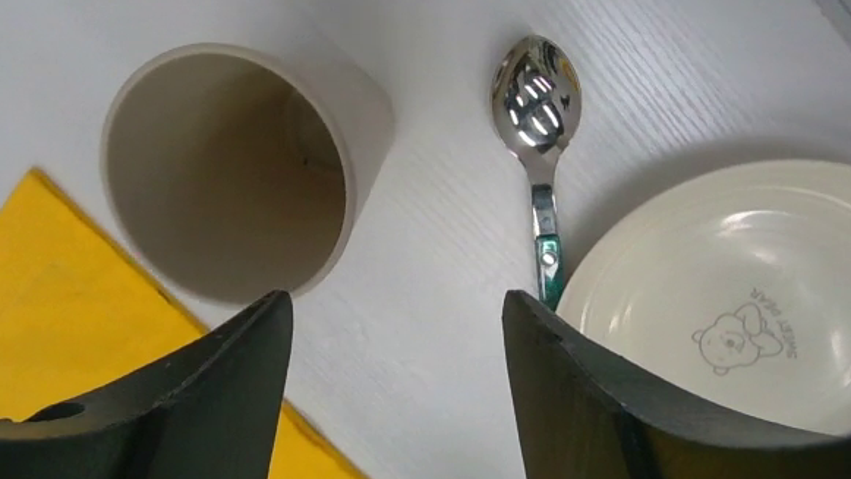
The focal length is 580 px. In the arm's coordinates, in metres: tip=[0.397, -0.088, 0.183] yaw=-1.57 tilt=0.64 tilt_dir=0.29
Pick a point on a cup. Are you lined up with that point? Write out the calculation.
Cup: pixel (239, 169)
Where the gripper would land if it went straight down: (461, 183)
Gap right in the image ≈ -0.092 m
Gap up in the image ≈ 0.014 m
Image right, in the arm's axes = (cos(yaw), sin(yaw)) = (cos(-1.57), sin(-1.57)) = (0.001, -1.000)
Image up, in the arm's axes = (-sin(yaw), cos(yaw)) = (1.000, 0.001)
Move = gap right × image right + gap up × image up = -0.092 × (0.001, -1.000) + 0.014 × (1.000, 0.001) = (0.014, 0.092) m
Goal = tip + move = (0.397, -0.088) + (0.014, 0.092) = (0.411, 0.004) m
Length of the move = √(0.014² + 0.092²) = 0.093 m
Lined up (within 0.02 m)? 0.093 ≥ 0.02, so no
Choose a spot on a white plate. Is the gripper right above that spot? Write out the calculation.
White plate: pixel (734, 286)
Where the gripper would land if it went straight down: (461, 183)
Gap right in the image ≈ 0.142 m
Gap up in the image ≈ -0.047 m
Image right, in the arm's axes = (cos(yaw), sin(yaw)) = (cos(-1.57), sin(-1.57)) = (0.001, -1.000)
Image up, in the arm's axes = (-sin(yaw), cos(yaw)) = (1.000, 0.001)
Move = gap right × image right + gap up × image up = 0.142 × (0.001, -1.000) + (-0.047) × (1.000, 0.001) = (-0.047, -0.142) m
Goal = tip + move = (0.397, -0.088) + (-0.047, -0.142) = (0.350, -0.230) m
Length of the move = √((-0.047)² + (-0.142)²) = 0.150 m
Lined up (within 0.02 m)? 0.150 ≥ 0.02, so no
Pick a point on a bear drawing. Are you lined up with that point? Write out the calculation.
Bear drawing: pixel (737, 340)
Where the gripper would land if it went straight down: (461, 183)
Gap right in the image ≈ 0.148 m
Gap up in the image ≈ -0.078 m
Image right, in the arm's axes = (cos(yaw), sin(yaw)) = (cos(-1.57), sin(-1.57)) = (0.001, -1.000)
Image up, in the arm's axes = (-sin(yaw), cos(yaw)) = (1.000, 0.001)
Move = gap right × image right + gap up × image up = 0.148 × (0.001, -1.000) + (-0.078) × (1.000, 0.001) = (-0.078, -0.148) m
Goal = tip + move = (0.397, -0.088) + (-0.078, -0.148) = (0.319, -0.236) m
Length of the move = √((-0.078)² + (-0.148)²) = 0.167 m
Lined up (within 0.02 m)? 0.167 ≥ 0.02, so no
